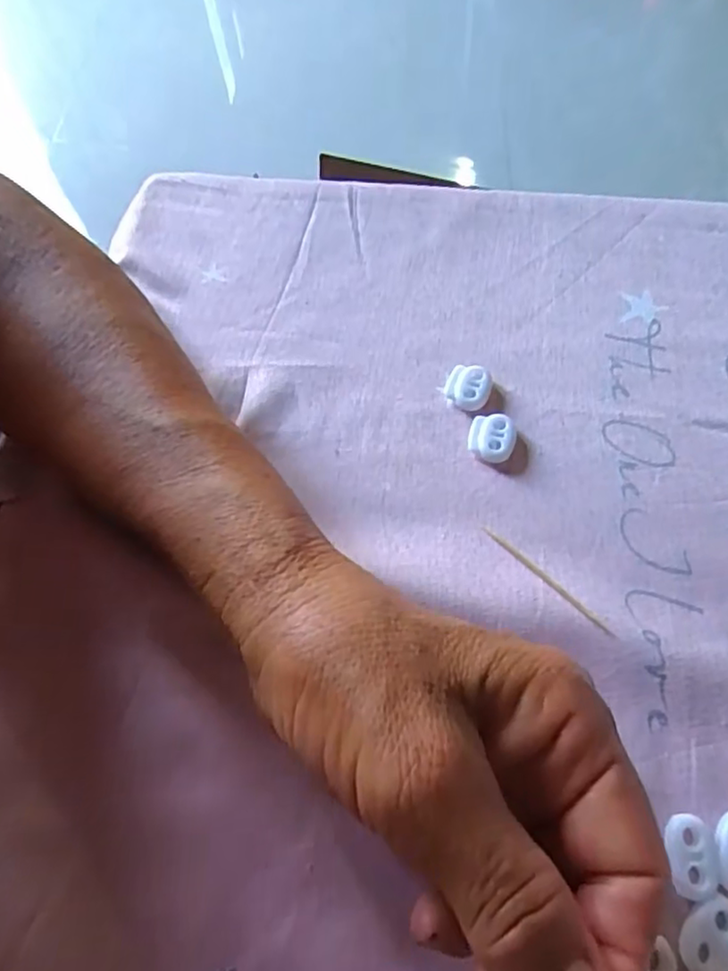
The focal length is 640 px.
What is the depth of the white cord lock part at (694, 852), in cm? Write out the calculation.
Endpoints: (681, 813), (701, 902)
Physical span ≈ 2.8 cm
Span in pixels = √((701 - 681)² + (902 - 813)²) = 91 px
Depth = focal length · physical span / span in pixels = 640 · 2.8 / 91 = 19.7 cm
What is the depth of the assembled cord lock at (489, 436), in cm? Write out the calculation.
Endpoints: (493, 413), (493, 466)
Physical span ≈ 2.2 cm
Span in pixels = 466 - 413 = 53 px
Depth = focal length · physical span / span in pixels = 640 · 2.2 / 53 = 26.6 cm
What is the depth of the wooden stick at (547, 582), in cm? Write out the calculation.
Endpoints: (486, 529), (613, 635)
Physical span ≈ 6.2 cm
Span in pixels = √((613 - 486)² + (635 - 529)²) = 165 px
Depth = focal length · physical span / span in pixels = 640 · 6.2 / 165 = 24.0 cm
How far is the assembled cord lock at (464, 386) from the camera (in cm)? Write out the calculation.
Endpoints: (442, 388), (492, 388)
Physical span ≈ 2.2 cm
Span in pixels = 492 - 442 = 50 px
Depth = focal length · physical span / span in pixels = 640 · 2.2 / 50 = 28.2 cm
